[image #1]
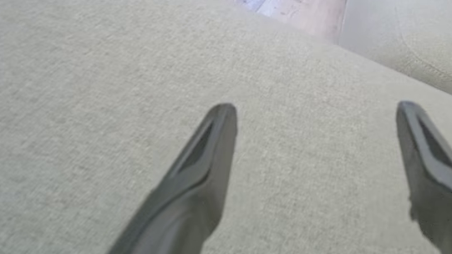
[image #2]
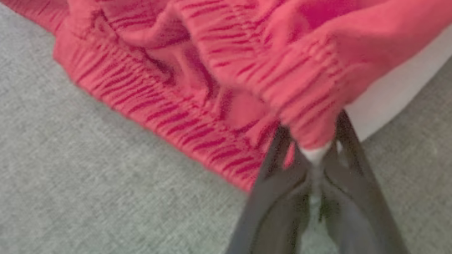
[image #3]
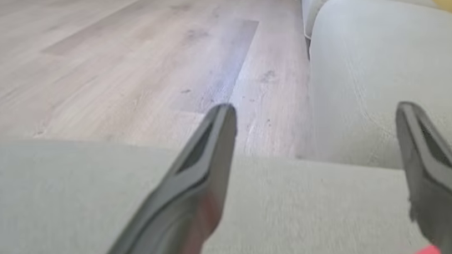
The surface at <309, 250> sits 30 cm from the camera.
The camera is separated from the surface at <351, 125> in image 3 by 64 cm.
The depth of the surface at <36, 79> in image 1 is 24 cm.
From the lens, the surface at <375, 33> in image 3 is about 96 cm away.
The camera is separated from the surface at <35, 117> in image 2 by 16 cm.
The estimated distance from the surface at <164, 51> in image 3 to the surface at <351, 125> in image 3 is 123 cm.
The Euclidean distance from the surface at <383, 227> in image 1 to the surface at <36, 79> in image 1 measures 20 cm.
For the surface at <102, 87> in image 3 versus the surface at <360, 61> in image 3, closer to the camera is the surface at <360, 61> in image 3.
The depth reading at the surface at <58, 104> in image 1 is 23 cm.
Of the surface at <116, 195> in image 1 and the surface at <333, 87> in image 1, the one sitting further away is the surface at <333, 87> in image 1.
